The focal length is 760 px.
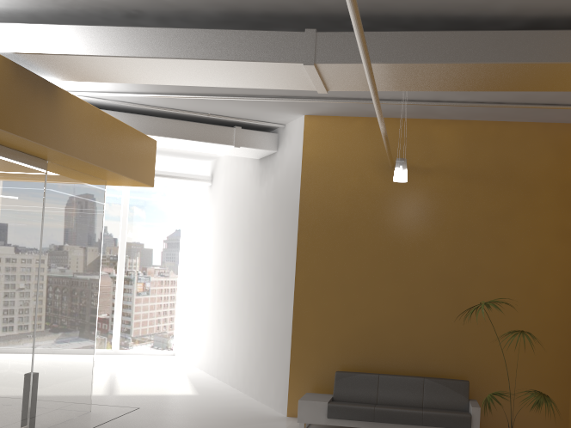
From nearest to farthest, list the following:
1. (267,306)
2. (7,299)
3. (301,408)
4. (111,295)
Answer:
(7,299), (301,408), (267,306), (111,295)

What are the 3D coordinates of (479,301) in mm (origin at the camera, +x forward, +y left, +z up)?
(10816, -2796, -1257)

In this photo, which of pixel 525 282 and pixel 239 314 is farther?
pixel 239 314

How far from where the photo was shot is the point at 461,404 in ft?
33.6

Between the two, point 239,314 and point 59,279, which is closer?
point 59,279

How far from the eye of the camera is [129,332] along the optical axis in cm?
1840

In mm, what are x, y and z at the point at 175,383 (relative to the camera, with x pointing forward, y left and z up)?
(13978, 2008, -3116)

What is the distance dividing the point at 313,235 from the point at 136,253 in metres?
8.30

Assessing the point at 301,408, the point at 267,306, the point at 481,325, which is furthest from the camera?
the point at 267,306

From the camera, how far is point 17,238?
879 centimetres

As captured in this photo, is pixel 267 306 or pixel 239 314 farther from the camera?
pixel 239 314

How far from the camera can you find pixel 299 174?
11.5 m

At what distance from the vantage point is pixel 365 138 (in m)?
11.3

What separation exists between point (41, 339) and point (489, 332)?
6.05m

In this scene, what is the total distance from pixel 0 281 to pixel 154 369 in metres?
7.75

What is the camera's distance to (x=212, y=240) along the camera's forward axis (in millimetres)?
16107

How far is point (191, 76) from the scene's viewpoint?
7.91 metres

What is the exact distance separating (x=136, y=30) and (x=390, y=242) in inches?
205

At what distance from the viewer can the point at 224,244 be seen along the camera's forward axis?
15175 millimetres

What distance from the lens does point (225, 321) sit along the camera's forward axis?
48.1 ft

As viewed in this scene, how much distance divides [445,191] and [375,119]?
149 cm

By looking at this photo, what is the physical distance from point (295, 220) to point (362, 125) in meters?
1.73

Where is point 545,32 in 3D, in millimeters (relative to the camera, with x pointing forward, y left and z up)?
(6710, -2299, 1607)
